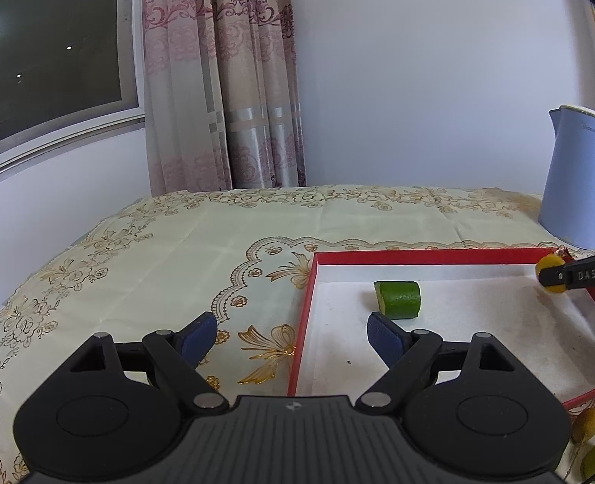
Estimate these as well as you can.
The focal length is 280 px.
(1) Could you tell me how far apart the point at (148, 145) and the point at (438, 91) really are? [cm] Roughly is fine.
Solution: ~108 centimeters
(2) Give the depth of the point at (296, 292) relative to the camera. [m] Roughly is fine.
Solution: ~0.29 meters
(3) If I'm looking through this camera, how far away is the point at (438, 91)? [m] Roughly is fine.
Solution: ~0.91 meters
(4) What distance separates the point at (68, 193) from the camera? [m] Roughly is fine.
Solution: ~0.64 meters
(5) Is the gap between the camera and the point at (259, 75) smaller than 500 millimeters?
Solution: No
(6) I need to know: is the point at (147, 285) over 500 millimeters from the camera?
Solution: No
